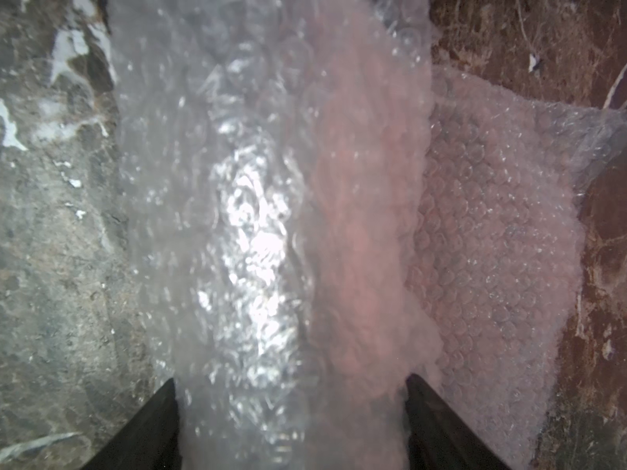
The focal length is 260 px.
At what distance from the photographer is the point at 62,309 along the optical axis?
0.103 meters

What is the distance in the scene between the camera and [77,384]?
10.7cm

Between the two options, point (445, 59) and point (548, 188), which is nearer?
point (445, 59)

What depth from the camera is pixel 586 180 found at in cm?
19.0

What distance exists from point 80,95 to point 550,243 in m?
0.258

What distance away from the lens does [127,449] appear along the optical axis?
5.8 cm

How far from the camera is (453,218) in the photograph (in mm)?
144

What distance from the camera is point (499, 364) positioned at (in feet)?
0.558

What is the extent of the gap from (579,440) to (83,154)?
38.1 cm

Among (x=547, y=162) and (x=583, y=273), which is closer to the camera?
(x=547, y=162)

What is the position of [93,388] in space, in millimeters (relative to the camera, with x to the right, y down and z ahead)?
(-101, 65, 109)

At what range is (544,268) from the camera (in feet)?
0.577

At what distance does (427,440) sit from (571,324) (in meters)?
0.200

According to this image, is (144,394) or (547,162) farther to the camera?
(547,162)

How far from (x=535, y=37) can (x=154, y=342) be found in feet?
0.850

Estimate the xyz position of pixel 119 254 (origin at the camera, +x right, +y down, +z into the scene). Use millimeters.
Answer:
(-86, 8, 108)

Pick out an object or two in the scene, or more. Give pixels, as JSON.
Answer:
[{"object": "part-wrapped vase", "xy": [343, 244]}]

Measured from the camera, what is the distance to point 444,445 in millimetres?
68
